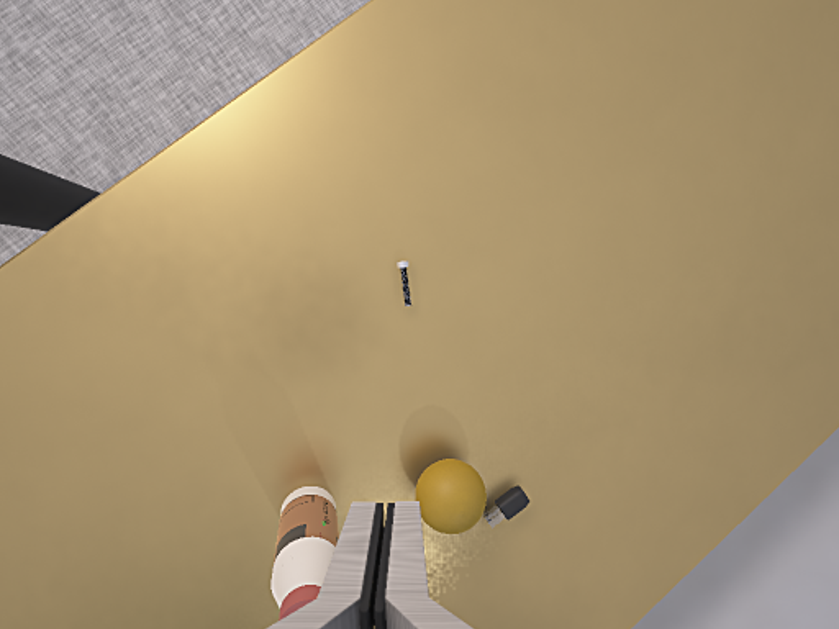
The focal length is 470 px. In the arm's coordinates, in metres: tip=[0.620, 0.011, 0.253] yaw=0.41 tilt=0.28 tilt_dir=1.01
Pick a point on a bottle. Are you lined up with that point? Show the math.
Bottle: pixel (303, 547)
Spot straight below the gripper: (334, 345)
Offset right in the image ≈ -0.026 m
Offset up in the image ≈ -0.113 m
Image right, in the arm's axes = (cos(yaw), sin(yaw)) = (cos(0.41), sin(0.41)) = (0.917, 0.399)
Image up, in the arm's axes = (-sin(yaw), cos(yaw)) = (-0.399, 0.917)
Move = offset right × image right + offset up × image up = -0.026 × (0.917, 0.399) + (-0.113) × (-0.399, 0.917) = (0.021, -0.114) m
Target = tip + move = (0.620, 0.011) + (0.021, -0.114) = (0.641, -0.103) m
Distance to move = √(0.021² + (-0.114)²) = 0.116 m
Lined up (within 0.02 m)? 0.116 ≥ 0.02, so no
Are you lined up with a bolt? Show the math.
Bolt: pixel (405, 282)
Spot straight below the gripper: (334, 345)
Offset right in the image ≈ 0.056 m
Offset up in the image ≈ 0.049 m
Image right, in the arm's axes = (cos(yaw), sin(yaw)) = (cos(0.41), sin(0.41)) = (0.917, 0.399)
Image up, in the arm's axes = (-sin(yaw), cos(yaw)) = (-0.399, 0.917)
Move = offset right × image right + offset up × image up = 0.056 × (0.917, 0.399) + 0.049 × (-0.399, 0.917) = (0.032, 0.067) m
Target = tip + move = (0.620, 0.011) + (0.032, 0.067) = (0.652, 0.078) m
Distance to move = √(0.032² + 0.067²) = 0.074 m
Lined up (within 0.02 m)? 0.074 ≥ 0.02, so no
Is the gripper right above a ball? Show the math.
Ball: pixel (451, 497)
Spot straight below the gripper: (334, 345)
Offset right in the image ≈ 0.079 m
Offset up in the image ≈ -0.109 m
Image right, in the arm's axes = (cos(yaw), sin(yaw)) = (cos(0.41), sin(0.41)) = (0.917, 0.399)
Image up, in the arm's axes = (-sin(yaw), cos(yaw)) = (-0.399, 0.917)
Move = offset right × image right + offset up × image up = 0.079 × (0.917, 0.399) + (-0.109) × (-0.399, 0.917) = (0.116, -0.068) m
Target = tip + move = (0.620, 0.011) + (0.116, -0.068) = (0.736, -0.057) m
Distance to move = √(0.116² + (-0.068)²) = 0.134 m
Lined up (within 0.02 m)? 0.134 ≥ 0.02, so no
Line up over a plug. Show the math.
Plug: pixel (507, 506)
Spot straight below the gripper: (334, 345)
Offset right in the image ≈ 0.140 m
Offset up in the image ≈ -0.144 m
Image right, in the arm's axes = (cos(yaw), sin(yaw)) = (cos(0.41), sin(0.41)) = (0.917, 0.399)
Image up, in the arm's axes = (-sin(yaw), cos(yaw)) = (-0.399, 0.917)
Move = offset right × image right + offset up × image up = 0.140 × (0.917, 0.399) + (-0.144) × (-0.399, 0.917) = (0.186, -0.076) m
Target = tip + move = (0.620, 0.011) + (0.186, -0.076) = (0.806, -0.065) m
Distance to move = √(0.186² + (-0.076)²) = 0.201 m
Lined up already (within 0.02 m)? 0.201 ≥ 0.02, so no
